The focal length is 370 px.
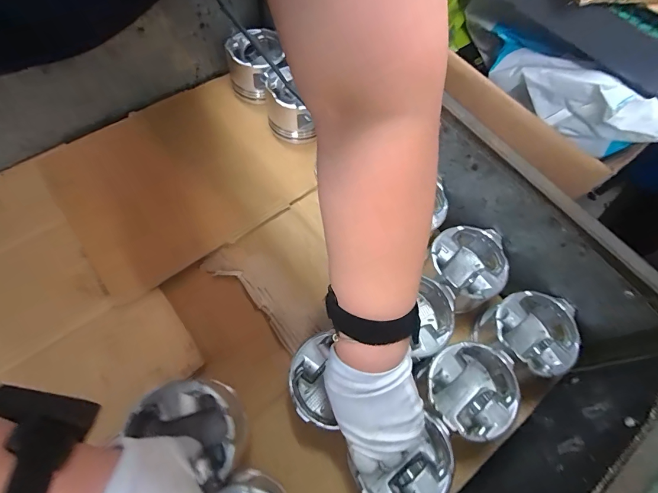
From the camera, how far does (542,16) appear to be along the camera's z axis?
1.217 feet

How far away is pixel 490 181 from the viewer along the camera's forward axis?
0.438 metres

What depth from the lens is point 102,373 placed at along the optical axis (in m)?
0.453

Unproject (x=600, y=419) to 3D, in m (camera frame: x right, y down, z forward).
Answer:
(0.270, 0.172, 0.366)

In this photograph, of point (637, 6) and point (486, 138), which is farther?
point (486, 138)

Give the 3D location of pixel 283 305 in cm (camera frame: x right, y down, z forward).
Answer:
(-6.2, 8.1, 50.2)

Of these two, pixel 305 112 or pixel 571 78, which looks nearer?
pixel 571 78

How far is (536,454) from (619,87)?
1.285ft

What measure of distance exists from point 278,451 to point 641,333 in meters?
0.419

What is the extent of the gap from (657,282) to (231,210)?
0.529 meters

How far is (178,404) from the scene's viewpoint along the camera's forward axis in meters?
0.335

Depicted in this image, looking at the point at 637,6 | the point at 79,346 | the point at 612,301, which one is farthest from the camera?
the point at 79,346

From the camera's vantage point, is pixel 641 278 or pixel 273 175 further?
pixel 273 175

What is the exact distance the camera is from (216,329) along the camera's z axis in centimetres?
49.0

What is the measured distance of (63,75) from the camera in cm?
53.4

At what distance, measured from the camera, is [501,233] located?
48.0cm

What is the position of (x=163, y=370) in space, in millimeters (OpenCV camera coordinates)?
(-203, 153, 452)

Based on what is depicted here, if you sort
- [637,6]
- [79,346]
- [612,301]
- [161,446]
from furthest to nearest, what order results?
[79,346] → [612,301] → [637,6] → [161,446]

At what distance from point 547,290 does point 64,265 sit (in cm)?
65.9

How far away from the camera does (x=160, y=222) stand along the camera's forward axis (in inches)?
21.89

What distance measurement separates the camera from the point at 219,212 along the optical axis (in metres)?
0.573

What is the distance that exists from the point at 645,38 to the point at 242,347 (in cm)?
52.7

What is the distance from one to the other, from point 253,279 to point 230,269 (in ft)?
0.119
